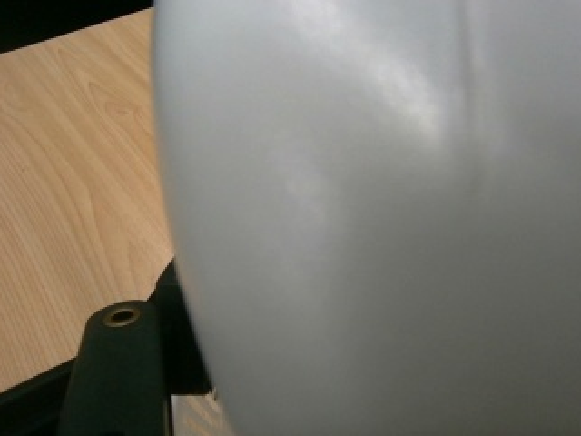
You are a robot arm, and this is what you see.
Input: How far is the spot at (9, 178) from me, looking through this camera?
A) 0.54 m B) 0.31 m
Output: B) 0.31 m
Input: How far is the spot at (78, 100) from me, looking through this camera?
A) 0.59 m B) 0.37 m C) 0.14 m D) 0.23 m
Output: B) 0.37 m
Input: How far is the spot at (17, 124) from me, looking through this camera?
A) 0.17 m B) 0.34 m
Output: B) 0.34 m
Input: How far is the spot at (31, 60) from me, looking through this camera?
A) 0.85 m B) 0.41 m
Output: B) 0.41 m
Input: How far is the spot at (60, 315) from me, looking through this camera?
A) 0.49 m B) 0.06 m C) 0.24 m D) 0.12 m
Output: C) 0.24 m
